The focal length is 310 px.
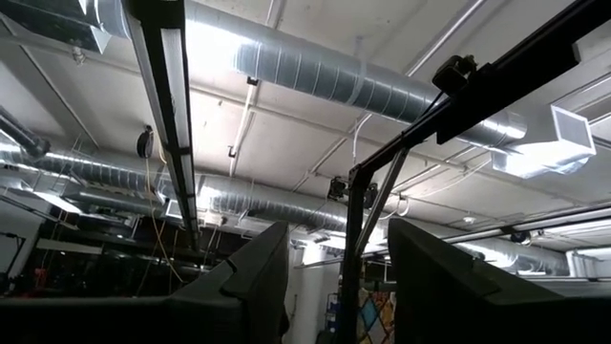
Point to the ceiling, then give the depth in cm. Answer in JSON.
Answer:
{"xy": [302, 151], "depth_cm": 369.3}

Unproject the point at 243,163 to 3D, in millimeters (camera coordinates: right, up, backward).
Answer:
(-874, 152, -4227)

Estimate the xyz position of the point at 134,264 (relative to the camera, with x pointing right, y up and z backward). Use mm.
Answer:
(-3038, -1556, -5365)

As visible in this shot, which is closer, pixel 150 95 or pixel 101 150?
pixel 150 95

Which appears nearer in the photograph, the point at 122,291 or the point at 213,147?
the point at 213,147

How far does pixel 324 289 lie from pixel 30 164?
15.831 ft

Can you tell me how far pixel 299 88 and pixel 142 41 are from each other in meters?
0.92

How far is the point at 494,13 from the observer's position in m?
1.77

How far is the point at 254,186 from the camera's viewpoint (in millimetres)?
4783

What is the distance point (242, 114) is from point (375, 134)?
1360 millimetres

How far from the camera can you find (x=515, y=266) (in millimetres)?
4700

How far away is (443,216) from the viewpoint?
186.36 inches

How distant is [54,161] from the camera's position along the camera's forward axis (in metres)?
4.18

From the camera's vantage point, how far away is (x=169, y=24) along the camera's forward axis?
1.09 meters

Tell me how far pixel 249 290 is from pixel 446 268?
0.142 feet

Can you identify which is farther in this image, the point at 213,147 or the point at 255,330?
the point at 213,147

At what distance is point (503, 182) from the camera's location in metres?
3.50

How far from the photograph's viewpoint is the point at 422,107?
197.3 cm
